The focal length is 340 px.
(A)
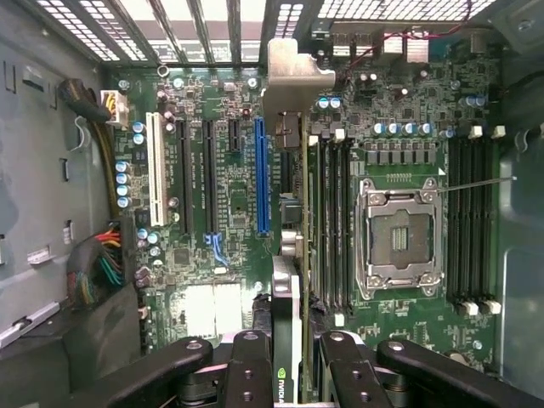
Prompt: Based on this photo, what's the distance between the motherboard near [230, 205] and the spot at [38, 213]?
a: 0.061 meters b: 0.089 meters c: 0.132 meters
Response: c

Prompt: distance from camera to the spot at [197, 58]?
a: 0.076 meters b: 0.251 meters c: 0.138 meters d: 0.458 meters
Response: b

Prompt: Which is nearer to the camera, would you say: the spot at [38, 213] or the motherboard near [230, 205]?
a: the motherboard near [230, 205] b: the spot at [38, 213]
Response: b

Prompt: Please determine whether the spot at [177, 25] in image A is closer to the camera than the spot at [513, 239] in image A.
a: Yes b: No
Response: a

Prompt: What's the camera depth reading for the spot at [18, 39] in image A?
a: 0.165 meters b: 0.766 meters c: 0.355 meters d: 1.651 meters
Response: a

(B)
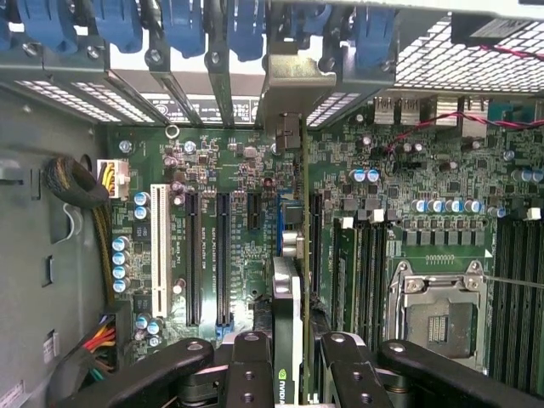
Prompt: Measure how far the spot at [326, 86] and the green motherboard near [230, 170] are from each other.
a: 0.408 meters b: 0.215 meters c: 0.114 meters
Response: c

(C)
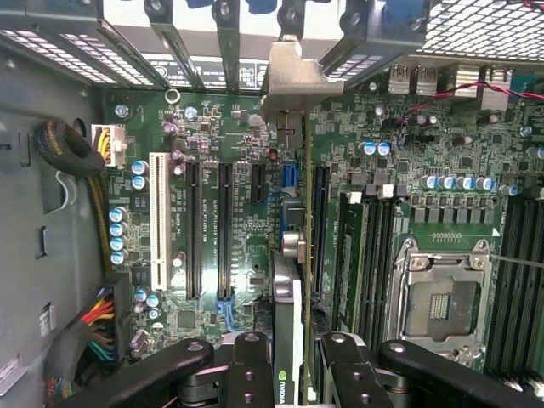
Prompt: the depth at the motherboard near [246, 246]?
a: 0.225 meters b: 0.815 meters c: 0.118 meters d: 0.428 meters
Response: a

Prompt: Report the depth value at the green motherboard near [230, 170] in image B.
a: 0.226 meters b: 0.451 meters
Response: a

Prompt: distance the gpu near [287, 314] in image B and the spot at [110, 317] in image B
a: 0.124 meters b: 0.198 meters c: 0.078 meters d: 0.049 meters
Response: a

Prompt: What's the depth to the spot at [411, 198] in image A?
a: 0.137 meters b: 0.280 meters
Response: b

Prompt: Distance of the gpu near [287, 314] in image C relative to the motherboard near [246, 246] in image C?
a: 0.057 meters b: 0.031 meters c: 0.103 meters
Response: c

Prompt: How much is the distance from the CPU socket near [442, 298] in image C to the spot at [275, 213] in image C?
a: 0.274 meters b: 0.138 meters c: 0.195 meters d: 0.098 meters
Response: b

